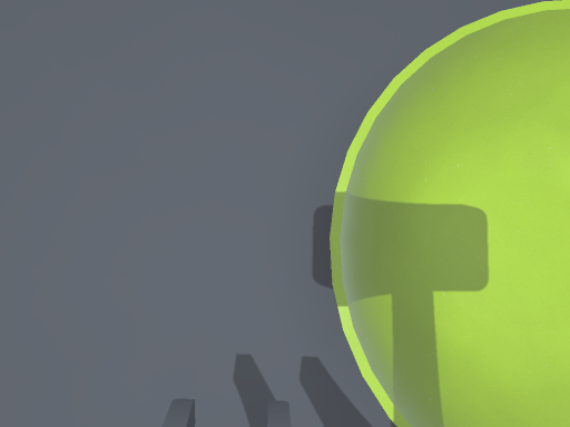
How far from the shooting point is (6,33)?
0.19 metres

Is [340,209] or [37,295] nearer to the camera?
[340,209]

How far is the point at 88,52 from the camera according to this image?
0.627 feet

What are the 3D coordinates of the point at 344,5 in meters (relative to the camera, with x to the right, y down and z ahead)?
(0.026, -0.091, 0.190)

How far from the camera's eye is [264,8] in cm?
19.1

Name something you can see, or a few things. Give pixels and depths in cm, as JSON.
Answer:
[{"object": "bowl", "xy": [464, 229], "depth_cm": 17.3}]

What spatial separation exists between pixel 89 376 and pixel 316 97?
0.15 m

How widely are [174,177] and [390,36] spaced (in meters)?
0.11

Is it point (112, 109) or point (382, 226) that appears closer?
point (382, 226)

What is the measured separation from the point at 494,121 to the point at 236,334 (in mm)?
130

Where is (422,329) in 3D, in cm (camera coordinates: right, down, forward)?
(5.1, 4.3, 16.2)

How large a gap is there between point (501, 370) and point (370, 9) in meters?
0.15

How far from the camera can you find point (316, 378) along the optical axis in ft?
0.56

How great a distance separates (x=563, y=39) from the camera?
0.481 ft

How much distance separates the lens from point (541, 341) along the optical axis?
166mm

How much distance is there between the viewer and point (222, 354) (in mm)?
174

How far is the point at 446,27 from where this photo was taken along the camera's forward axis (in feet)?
0.62

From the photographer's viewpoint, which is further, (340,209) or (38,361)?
(38,361)
